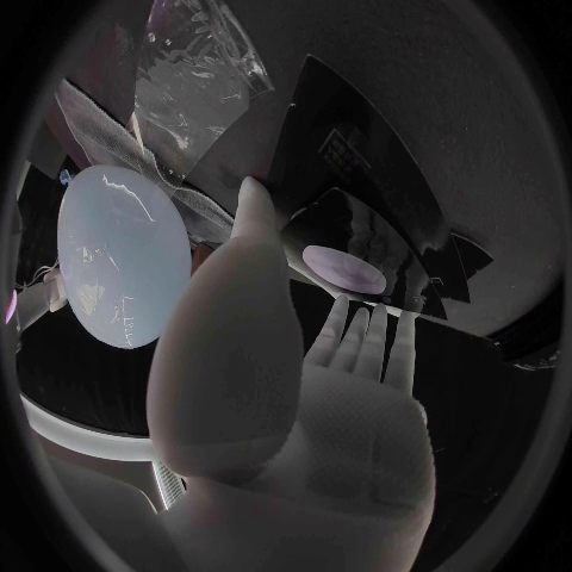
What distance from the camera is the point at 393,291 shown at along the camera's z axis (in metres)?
0.13

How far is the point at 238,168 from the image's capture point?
9.9 cm

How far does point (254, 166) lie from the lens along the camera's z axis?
0.09 meters

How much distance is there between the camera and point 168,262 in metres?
0.16

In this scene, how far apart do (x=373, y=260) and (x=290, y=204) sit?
2.85 inches

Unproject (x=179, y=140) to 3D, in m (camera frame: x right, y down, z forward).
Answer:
(-0.075, -0.082, 0.080)

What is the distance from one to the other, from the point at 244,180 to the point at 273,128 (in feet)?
0.15

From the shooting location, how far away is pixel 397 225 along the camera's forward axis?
0.256 ft

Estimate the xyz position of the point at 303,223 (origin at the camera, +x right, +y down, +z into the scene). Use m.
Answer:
(0.012, -0.039, 0.120)

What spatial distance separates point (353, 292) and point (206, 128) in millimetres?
194

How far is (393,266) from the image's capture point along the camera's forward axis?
10.6 cm

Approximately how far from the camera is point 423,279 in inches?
3.83

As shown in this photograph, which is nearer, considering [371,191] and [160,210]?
[371,191]

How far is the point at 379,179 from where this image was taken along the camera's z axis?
0.205ft

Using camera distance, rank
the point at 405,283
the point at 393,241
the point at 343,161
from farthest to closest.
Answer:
the point at 405,283 > the point at 393,241 > the point at 343,161

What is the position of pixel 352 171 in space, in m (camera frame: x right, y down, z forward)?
(0.031, -0.045, 0.067)

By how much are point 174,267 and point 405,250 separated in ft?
0.75

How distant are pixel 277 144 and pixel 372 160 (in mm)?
48

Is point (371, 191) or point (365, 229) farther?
point (365, 229)

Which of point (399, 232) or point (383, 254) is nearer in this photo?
point (399, 232)

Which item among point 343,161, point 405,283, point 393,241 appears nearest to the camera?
point 343,161

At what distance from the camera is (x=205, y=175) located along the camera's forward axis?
0.12 m

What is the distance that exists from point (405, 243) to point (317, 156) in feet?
0.22
